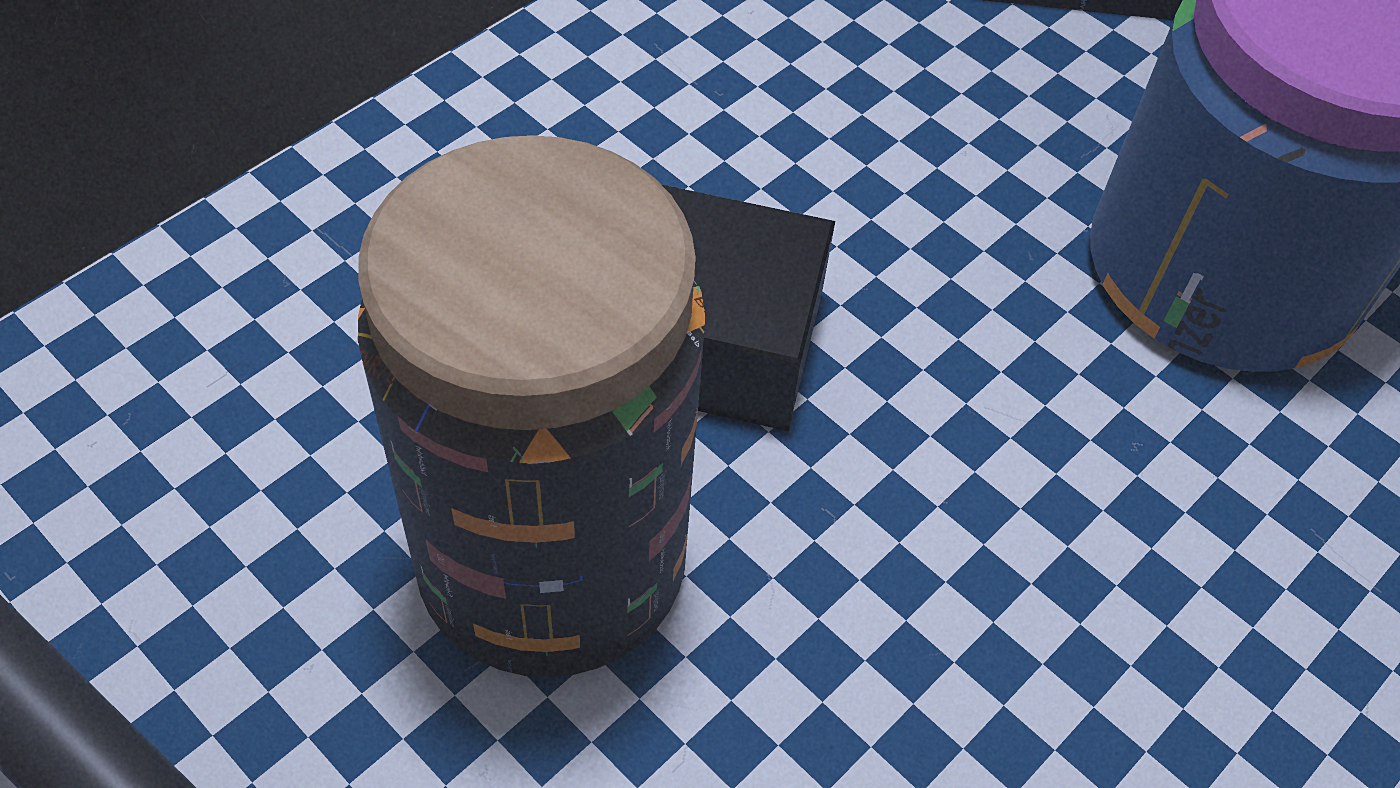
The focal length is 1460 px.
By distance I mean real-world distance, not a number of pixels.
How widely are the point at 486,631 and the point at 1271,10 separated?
0.236 m

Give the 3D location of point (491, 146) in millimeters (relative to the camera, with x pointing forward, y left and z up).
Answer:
(284, 41, 48)

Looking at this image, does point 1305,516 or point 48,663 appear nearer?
point 48,663

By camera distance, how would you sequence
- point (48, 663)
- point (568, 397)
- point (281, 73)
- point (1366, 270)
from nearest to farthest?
point (568, 397)
point (48, 663)
point (1366, 270)
point (281, 73)

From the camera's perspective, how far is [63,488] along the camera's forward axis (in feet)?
1.238

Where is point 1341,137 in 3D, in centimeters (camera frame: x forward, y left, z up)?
(34.0, -15.0, 6.0)

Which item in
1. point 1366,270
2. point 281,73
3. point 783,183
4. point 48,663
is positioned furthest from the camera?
point 281,73

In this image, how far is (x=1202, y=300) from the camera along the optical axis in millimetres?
393

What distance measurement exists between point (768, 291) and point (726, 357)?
0.071 feet

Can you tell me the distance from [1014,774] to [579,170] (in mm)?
178

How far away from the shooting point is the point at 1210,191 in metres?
0.368

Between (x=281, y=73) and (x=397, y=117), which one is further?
(x=281, y=73)

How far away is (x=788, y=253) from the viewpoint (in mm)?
390

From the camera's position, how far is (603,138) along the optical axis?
1.497 feet

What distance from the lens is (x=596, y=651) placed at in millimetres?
341

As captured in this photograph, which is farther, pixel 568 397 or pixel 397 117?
pixel 397 117

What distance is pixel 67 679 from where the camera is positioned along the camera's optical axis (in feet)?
0.921

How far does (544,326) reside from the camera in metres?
0.260

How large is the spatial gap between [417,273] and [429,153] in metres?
0.194

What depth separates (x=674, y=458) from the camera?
0.973 ft

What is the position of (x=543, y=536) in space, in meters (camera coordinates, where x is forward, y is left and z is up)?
(0.291, 0.031, -0.028)

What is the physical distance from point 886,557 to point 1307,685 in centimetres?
10.8

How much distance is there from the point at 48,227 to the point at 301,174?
3.965 feet
